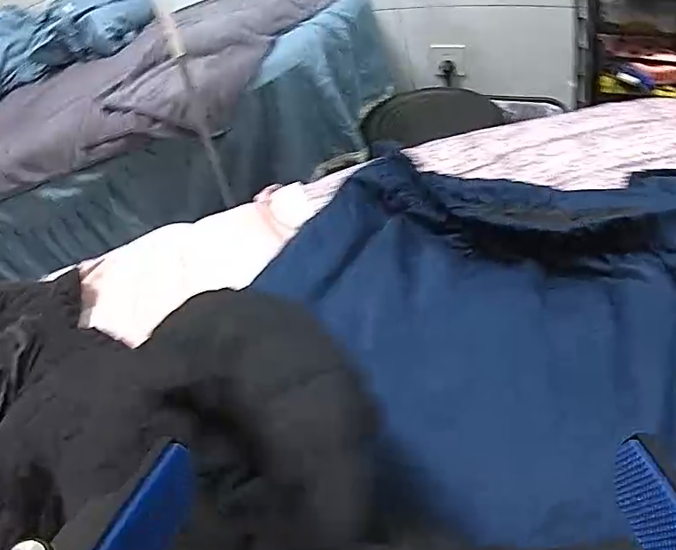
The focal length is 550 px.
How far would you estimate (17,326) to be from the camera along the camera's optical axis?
55.6 centimetres

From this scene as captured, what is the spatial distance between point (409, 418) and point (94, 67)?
57.35 inches

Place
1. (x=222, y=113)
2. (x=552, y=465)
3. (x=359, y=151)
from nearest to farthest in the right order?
(x=552, y=465)
(x=222, y=113)
(x=359, y=151)

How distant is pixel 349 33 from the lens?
103.8 cm

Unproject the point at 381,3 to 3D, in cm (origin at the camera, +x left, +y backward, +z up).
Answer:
(-9.9, -129.1, 70.1)

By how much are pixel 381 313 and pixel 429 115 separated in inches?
34.97

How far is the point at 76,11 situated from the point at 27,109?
34.1 centimetres

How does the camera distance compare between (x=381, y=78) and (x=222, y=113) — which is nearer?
(x=222, y=113)

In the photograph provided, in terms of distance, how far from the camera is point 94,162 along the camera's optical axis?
3.281 ft

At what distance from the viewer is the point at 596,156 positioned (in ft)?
1.422

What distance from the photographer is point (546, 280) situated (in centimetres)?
28.0

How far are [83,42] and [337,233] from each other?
1439 mm

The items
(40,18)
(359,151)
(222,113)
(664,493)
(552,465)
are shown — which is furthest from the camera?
(40,18)

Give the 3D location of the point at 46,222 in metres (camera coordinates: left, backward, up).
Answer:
(0.732, -1.225, 0.131)

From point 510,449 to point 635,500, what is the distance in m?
0.131

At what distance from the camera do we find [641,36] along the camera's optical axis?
0.596 metres

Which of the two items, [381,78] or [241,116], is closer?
[241,116]

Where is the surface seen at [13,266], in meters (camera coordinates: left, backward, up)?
(1.013, -1.484, 0.031)

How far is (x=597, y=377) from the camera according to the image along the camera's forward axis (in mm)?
223

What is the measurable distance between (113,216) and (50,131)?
0.817 ft

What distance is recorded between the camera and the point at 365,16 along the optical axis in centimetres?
109.9

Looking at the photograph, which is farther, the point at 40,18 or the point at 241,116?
the point at 40,18

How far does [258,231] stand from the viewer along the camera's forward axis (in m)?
0.601
